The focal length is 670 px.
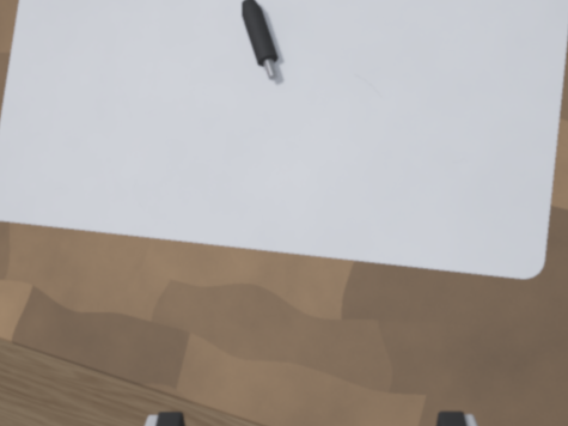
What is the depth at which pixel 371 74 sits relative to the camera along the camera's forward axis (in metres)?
0.355

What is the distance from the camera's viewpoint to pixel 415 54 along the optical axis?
349 millimetres

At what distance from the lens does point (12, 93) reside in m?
0.432

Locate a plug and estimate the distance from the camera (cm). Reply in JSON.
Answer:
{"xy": [260, 36], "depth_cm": 36.6}

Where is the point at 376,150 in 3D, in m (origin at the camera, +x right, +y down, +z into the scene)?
(0.048, -0.032, 0.349)

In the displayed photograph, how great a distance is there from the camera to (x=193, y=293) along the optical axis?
37.1 cm

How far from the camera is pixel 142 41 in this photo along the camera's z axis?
1.328 feet

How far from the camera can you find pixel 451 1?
34.7 centimetres

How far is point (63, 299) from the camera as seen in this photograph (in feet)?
1.307

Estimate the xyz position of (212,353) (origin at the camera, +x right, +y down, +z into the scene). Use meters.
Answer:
(-0.039, 0.077, 0.363)

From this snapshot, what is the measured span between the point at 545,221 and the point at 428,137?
0.070m

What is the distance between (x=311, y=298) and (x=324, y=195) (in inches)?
2.14

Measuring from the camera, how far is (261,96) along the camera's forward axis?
0.374m
